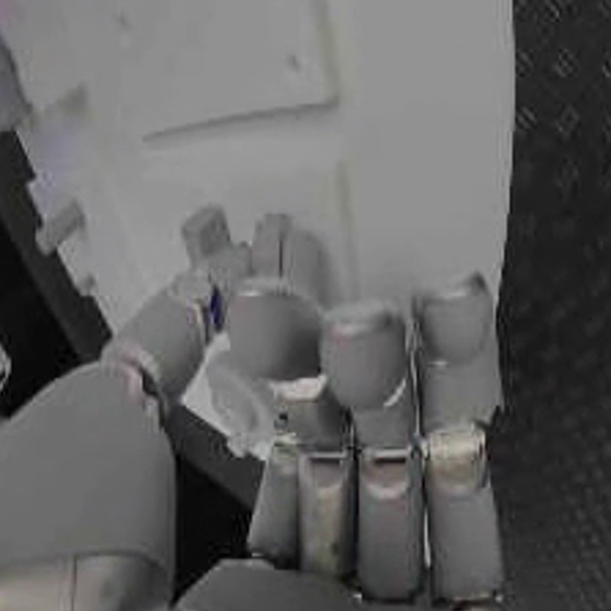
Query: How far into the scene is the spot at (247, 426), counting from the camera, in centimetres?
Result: Around 23.3 centimetres
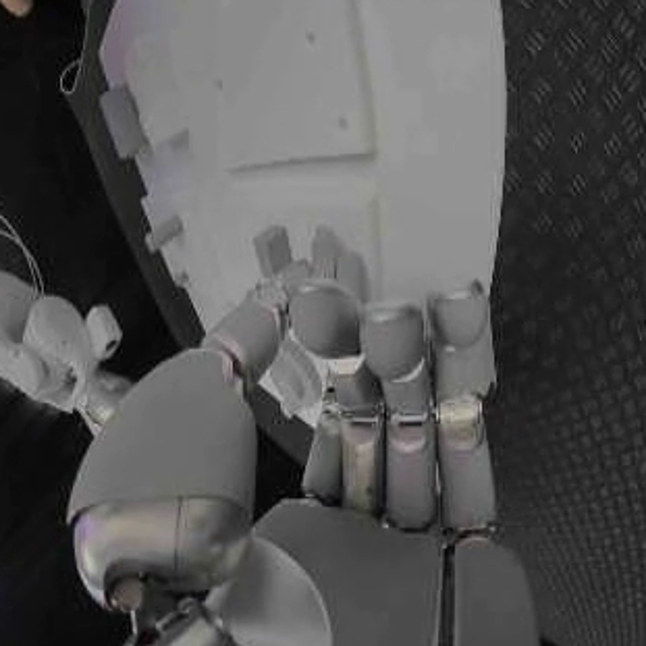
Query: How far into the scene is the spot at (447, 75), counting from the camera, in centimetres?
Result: Around 7.8 centimetres
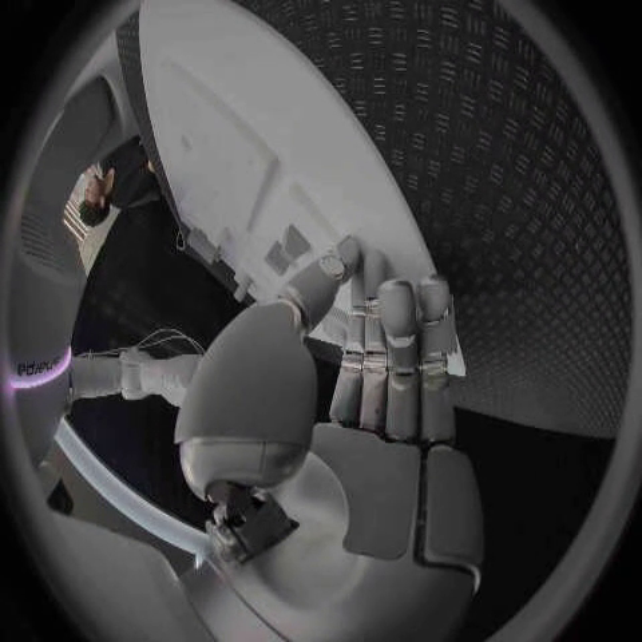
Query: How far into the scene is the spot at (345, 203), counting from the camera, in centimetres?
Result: Around 9.8 centimetres
